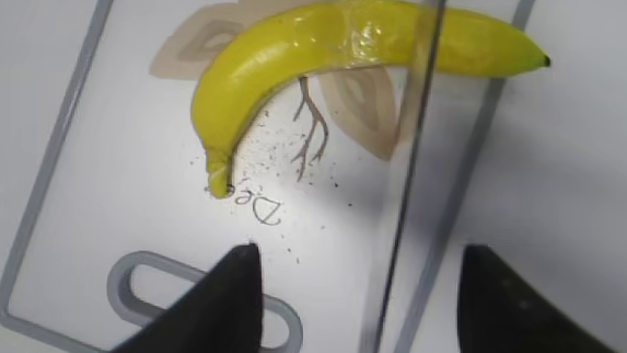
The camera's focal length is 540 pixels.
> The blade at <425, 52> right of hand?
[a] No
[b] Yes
[b]
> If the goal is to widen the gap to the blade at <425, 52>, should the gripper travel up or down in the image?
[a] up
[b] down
[b]
